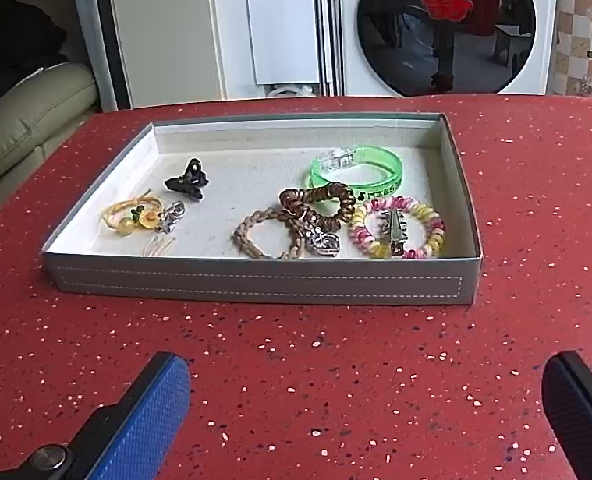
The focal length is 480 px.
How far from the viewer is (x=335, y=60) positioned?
1196 mm

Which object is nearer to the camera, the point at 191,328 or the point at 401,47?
the point at 191,328

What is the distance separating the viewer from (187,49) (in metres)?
1.053

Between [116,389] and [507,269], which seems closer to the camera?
[116,389]

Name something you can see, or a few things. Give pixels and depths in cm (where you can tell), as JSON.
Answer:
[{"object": "red speckled table", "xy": [377, 359], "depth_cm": 25.4}, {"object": "grey tray", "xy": [267, 283], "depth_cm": 28.6}, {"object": "green bangle", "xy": [357, 168]}, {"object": "pink-yellow bead bracelet", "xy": [398, 231]}, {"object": "yellow hair tie", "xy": [135, 215]}]

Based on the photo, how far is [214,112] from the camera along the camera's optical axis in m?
0.566

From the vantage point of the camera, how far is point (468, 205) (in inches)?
11.87

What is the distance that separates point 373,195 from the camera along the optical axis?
36.2 centimetres

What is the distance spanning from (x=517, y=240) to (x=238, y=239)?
0.200m

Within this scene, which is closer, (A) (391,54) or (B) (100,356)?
(B) (100,356)

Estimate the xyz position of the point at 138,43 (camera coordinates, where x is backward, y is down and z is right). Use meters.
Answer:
(-1.058, -0.470, -0.396)

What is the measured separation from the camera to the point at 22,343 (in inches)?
11.41

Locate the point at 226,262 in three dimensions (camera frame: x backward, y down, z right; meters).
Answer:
(-0.279, 0.013, -0.041)

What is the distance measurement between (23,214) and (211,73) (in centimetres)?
75.0

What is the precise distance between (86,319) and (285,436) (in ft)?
0.536

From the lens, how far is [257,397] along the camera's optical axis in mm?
244

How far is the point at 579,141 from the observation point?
1.405 ft

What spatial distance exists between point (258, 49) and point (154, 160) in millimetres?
999
